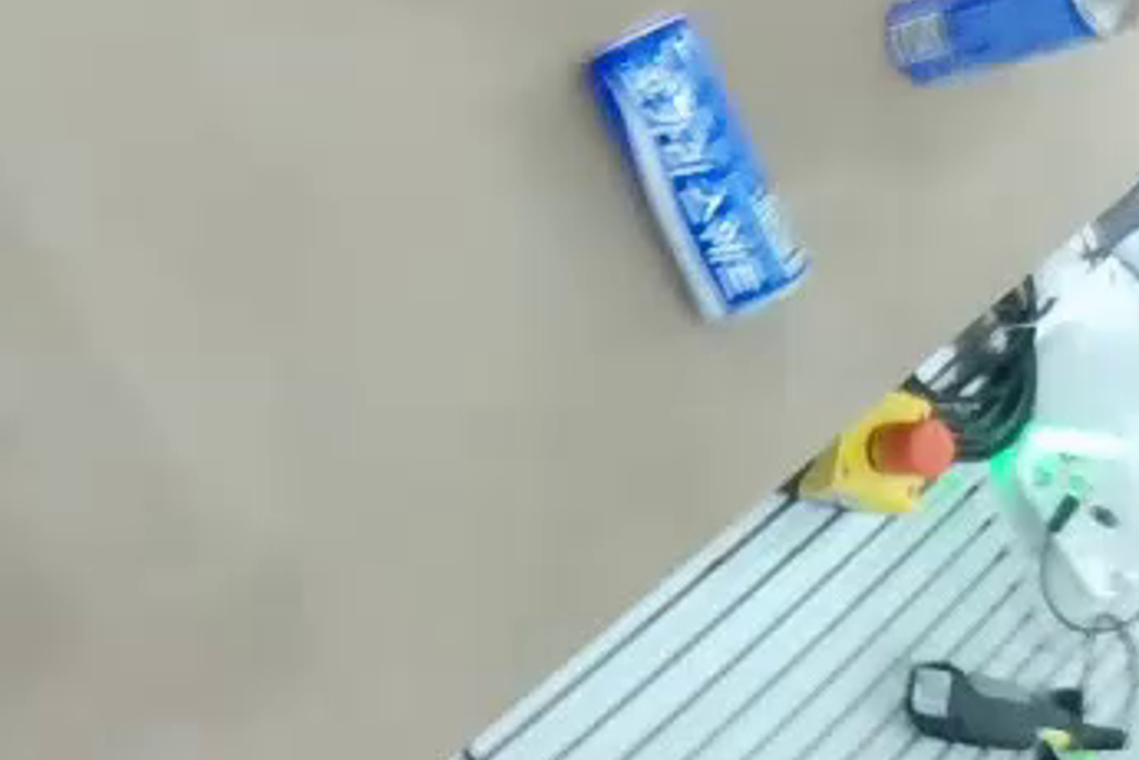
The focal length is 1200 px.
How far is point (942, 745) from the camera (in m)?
0.855
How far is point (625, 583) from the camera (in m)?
0.545
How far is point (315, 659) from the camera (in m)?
0.470
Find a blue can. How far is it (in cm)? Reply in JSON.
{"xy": [655, 80], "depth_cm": 48.5}
